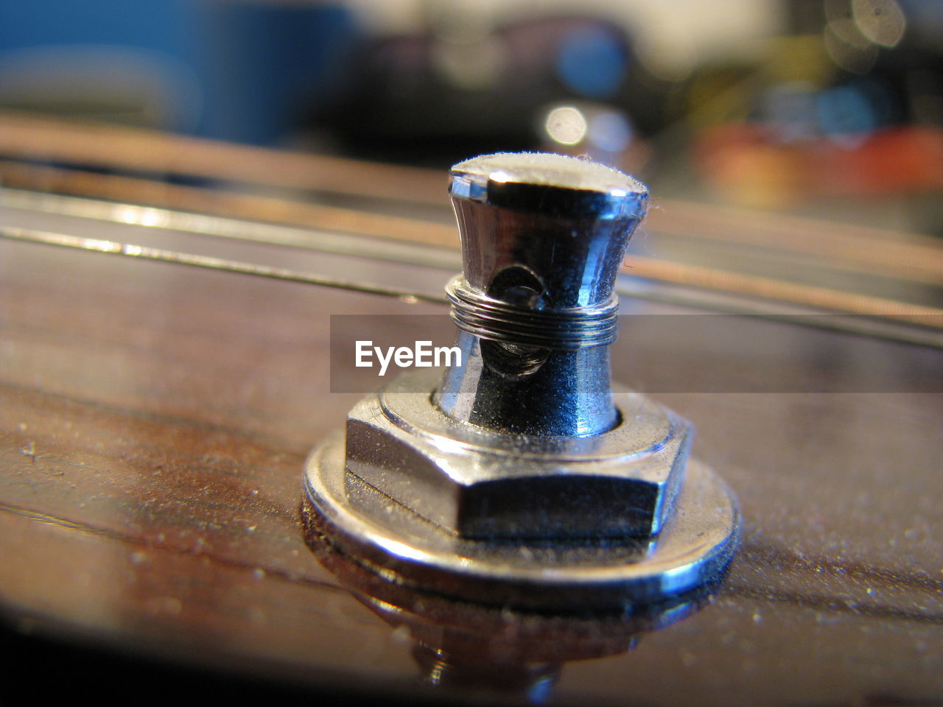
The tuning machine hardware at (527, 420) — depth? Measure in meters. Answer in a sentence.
In camera coordinates, the tuning machine hardware at (527, 420) has a depth of 0.042 m.
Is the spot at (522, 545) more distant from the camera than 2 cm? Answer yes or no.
yes
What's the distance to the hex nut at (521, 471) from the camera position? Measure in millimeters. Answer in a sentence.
In this image, the depth of the hex nut at (521, 471) is roughly 39 mm.
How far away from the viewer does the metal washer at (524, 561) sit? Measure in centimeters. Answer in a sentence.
The metal washer at (524, 561) has a depth from the camera of 3.8 cm.
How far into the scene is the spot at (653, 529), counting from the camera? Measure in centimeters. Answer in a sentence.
The estimated depth of the spot at (653, 529) from the camera is 4.0 cm.
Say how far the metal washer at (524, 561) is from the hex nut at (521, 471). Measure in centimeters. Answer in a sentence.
The vector from the metal washer at (524, 561) to the hex nut at (521, 471) has a length of 0.3 cm.
